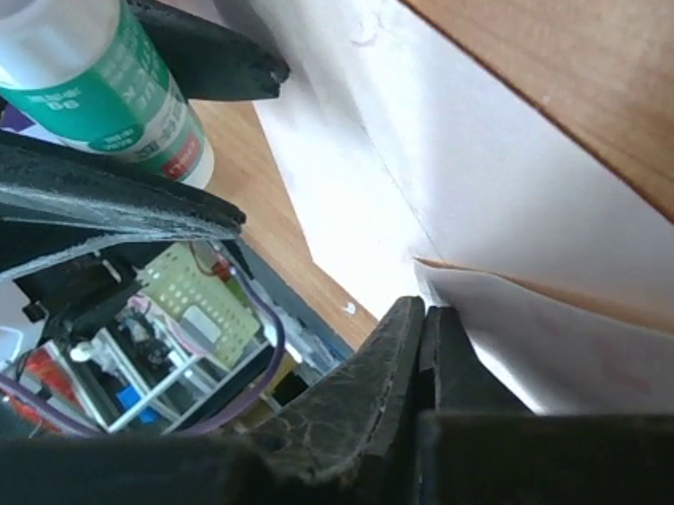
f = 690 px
(1) What's the range from the camera to pixel (397, 214) in inches?
Solution: 4.9 inches
(2) Now determine: pixel (569, 88) or pixel (431, 502), which is farther from the camera?
Solution: pixel (569, 88)
(3) What is the distance between the camera and pixel (423, 70) in inches?
Solution: 3.1 inches
(4) Using depth, how far is pixel (569, 88) from pixel (51, 207) in inches?
Solution: 3.7 inches
(5) how far away is pixel (274, 182) from the camera in this shot
Use inches.
Solution: 8.3 inches
(6) What is the distance between the camera and pixel (8, 187) in inches?
Solution: 4.1 inches
(7) Distance from pixel (423, 70) to pixel (397, 214) in inches?
Solution: 1.9 inches
